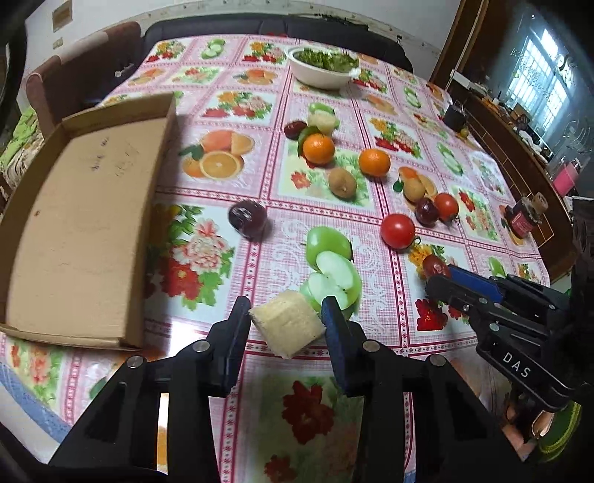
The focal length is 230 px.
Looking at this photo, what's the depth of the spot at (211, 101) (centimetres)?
approximately 28.9 cm

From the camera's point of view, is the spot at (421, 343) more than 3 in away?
yep

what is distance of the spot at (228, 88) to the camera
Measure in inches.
approximately 12.3 in

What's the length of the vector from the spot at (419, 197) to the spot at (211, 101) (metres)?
approximately 0.320 m

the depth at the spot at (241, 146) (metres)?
approximately 0.240 m

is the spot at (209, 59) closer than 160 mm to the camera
nope

